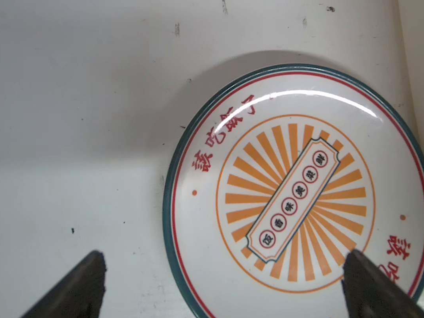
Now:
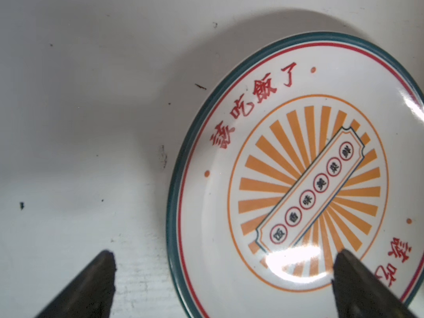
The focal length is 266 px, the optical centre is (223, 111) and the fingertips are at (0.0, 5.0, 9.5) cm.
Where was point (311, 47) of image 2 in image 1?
[264, 79]
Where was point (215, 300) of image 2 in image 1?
[218, 302]
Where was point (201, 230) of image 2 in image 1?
[196, 240]
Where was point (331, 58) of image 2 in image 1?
[285, 84]
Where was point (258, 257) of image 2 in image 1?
[252, 260]
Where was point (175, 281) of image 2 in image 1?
[178, 284]
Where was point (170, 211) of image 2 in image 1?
[166, 225]
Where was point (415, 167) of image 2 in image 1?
[396, 164]
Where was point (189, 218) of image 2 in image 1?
[184, 230]
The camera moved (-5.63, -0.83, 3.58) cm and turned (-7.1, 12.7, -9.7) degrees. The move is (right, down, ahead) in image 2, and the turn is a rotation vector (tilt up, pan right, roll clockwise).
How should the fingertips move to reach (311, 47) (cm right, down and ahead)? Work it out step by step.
In image 1: (264, 79)
Lens distortion: small
Without the rotation = (264, 79) rotated by (7.1, -12.7, 9.7) degrees = (213, 48)
Disparity in x = 213 - 311 = -98 px
Pixels from centre = 213 - 223 = -10 px
Depth = (focal length × move right - pixels from centre × move ahead) / disparity = (266 × (-5.63) - (-10) × 3.58) / (-98) = (-1497.58 - (-35.8)) / (-98) = -1461.78 / (-98) = 14.9 cm
Right of the camera ≈ 4.9 cm
Down from the camera ≈ -3.3 cm
Offset = (right, down, depth) - fingertips = (4.9, -3.3, 14.9) - (0.0, 5.0, 9.5) = (4.9, -8.3, 5.4) cm
Between the fingers? no
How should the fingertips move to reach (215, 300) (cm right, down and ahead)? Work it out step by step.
In image 1: (218, 302)
Lens distortion: small
Without the rotation = (218, 302) rotated by (7.1, -12.7, 9.7) degrees = (132, 254)
Disparity in x = 132 - 215 = -83 px
Pixels from centre = 132 - 223 = -91 px
Depth = (focal length × move right - pixels from centre × move ahead) / disparity = (266 × (-5.63) - (-91) × 3.58) / (-83) = (-1497.58 - (-325.78)) / (-83) = -1171.8 / (-83) = 14.1 cm
Right of the camera ≈ -0.4 cm
Down from the camera ≈ 9.4 cm
Offset = (right, down, depth) - fingertips = (-0.4, 9.4, 14.1) - (0.0, 5.0, 9.5) = (-0.4, 4.4, 4.6) cm
Between the fingers? no
